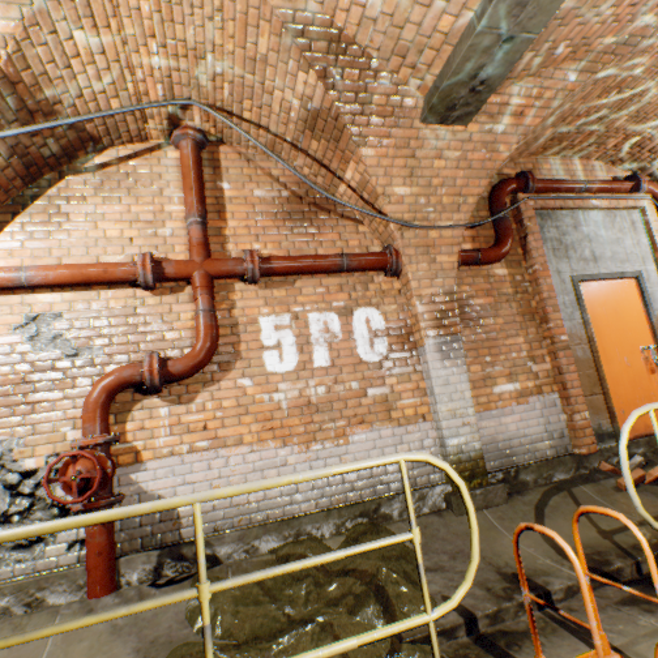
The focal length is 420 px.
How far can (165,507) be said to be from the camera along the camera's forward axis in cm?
183

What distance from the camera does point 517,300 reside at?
5.26m

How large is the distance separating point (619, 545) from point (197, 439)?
384 centimetres

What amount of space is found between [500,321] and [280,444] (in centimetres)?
306

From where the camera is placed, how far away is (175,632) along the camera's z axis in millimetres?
3062

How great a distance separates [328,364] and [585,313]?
11.5 feet

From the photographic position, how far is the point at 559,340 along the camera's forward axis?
5058mm

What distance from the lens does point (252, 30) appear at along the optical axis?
3.46 metres

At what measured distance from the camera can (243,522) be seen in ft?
12.9

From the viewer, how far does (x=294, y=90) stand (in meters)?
3.93

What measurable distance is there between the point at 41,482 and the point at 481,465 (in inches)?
163

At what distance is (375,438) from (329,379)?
79cm

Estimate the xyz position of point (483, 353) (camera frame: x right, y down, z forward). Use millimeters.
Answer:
(1878, 290, 4955)

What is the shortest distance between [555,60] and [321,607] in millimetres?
5245

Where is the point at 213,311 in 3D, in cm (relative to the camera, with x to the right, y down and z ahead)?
(-113, -17, 418)

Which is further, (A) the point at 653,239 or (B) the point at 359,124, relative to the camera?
(A) the point at 653,239

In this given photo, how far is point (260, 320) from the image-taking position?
4429 millimetres

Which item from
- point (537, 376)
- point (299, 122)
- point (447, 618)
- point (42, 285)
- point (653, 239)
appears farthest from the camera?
point (653, 239)

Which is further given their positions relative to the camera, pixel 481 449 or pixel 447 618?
pixel 481 449

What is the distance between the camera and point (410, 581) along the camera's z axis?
3180 millimetres

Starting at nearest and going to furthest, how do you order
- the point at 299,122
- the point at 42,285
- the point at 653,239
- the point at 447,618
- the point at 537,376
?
the point at 447,618 → the point at 42,285 → the point at 299,122 → the point at 537,376 → the point at 653,239

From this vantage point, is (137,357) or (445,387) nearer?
(137,357)

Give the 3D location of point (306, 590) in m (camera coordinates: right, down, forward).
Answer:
(-0.17, 2.04, 3.25)
